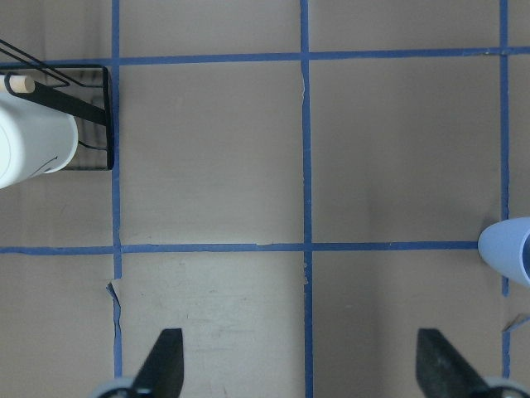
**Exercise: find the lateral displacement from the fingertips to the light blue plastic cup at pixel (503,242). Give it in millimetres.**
right by 233 millimetres

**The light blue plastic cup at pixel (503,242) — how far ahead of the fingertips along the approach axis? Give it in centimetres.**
24.4 centimetres

